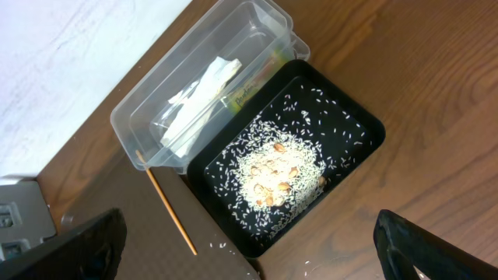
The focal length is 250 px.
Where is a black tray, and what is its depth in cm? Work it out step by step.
Pixel: (359, 128)
Opposite edges: (212, 217), (344, 93)
Apparent size = sqrt((344 - 212)^2 + (217 - 93)^2) = 181 px
Actual size ≈ 28.8 cm
Distance = focal length * actual size / apparent size = 250 * 28.8 / 181 = 39.8 cm
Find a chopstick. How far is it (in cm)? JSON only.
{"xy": [161, 194], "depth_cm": 47.6}
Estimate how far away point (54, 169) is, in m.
0.605
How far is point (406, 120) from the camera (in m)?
0.358
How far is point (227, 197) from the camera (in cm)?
43.1
